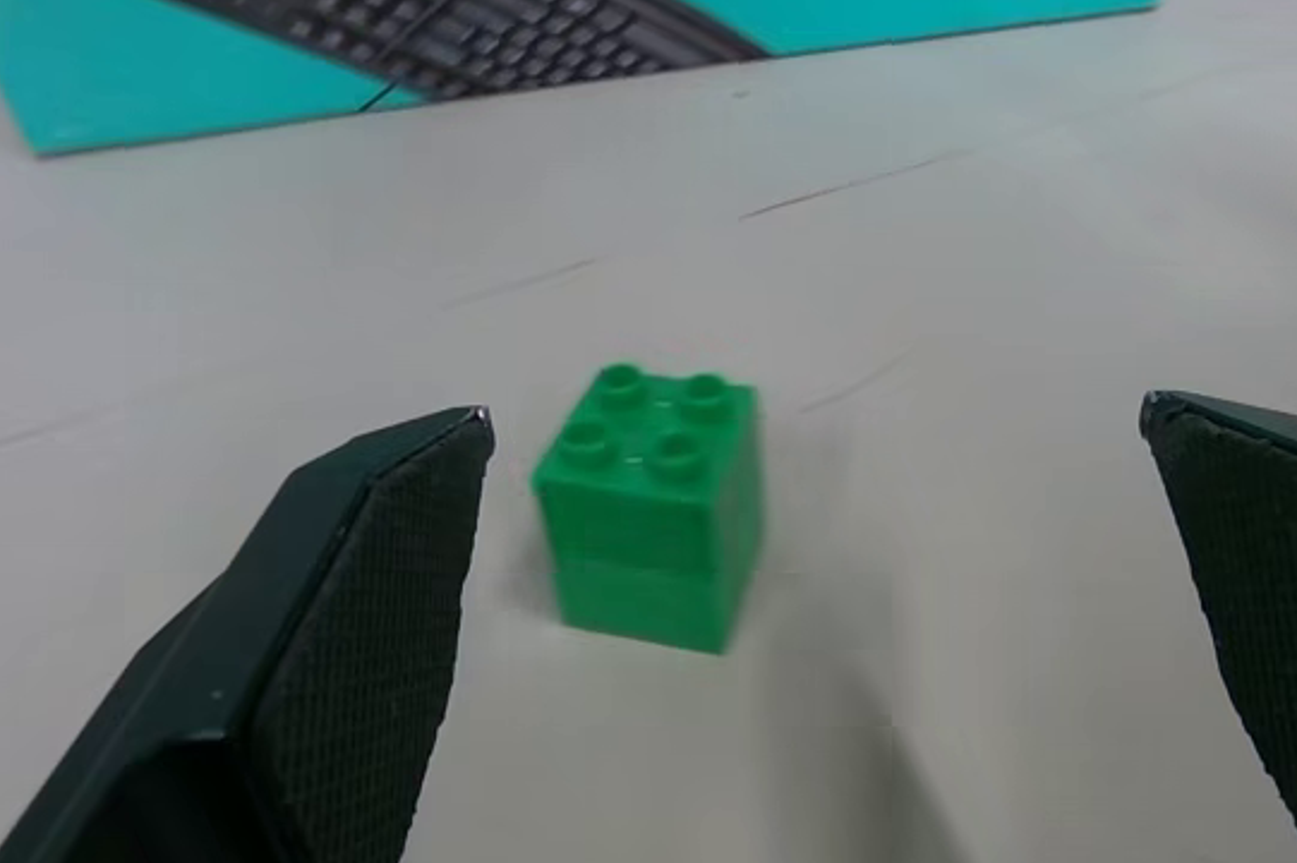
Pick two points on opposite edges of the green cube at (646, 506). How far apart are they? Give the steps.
Real span ≈ 4.7 cm
Opposite edges: (632, 637), (661, 377)
Span in pixels = √((661 − 632)² + (637 − 377)²) = 262 px
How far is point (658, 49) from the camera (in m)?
0.420
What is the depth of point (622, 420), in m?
0.167
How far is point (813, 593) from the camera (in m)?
0.175
